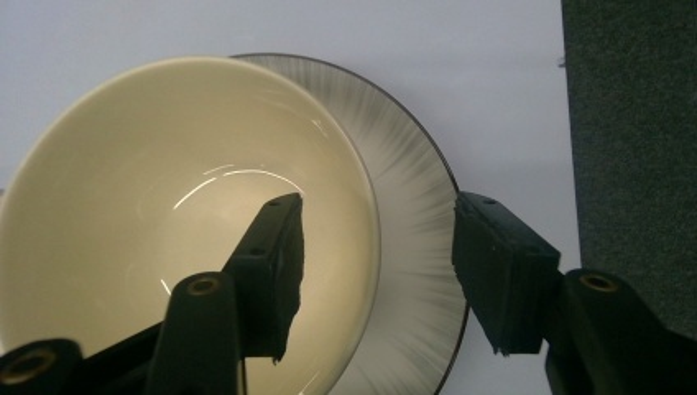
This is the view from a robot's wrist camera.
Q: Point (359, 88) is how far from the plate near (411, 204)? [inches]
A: About 2.2 inches
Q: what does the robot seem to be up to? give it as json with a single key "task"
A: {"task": "handling dishes, possibly about to grip one by its edge"}
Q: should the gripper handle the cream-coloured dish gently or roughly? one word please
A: gently
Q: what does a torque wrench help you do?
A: it lets you tighten a bolt or nut to a set torque.
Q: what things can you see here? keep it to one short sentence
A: there's a cream bowl, a dark-rimmed plate with a streaky pattern, a pale surface, a dark textured area and two black gripper fingers.
